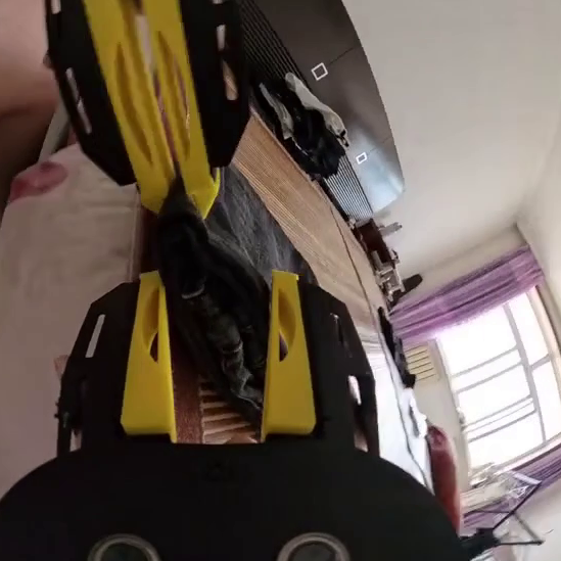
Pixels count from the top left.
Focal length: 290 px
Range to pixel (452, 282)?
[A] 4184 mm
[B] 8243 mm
[A]
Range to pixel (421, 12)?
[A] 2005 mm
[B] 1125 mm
[B]
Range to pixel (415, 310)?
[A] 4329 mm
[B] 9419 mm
[A]
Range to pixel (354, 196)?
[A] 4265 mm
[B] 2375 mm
[B]
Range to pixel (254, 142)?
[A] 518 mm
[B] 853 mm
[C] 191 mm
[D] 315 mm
[B]
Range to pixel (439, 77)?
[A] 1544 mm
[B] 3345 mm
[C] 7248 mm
[A]
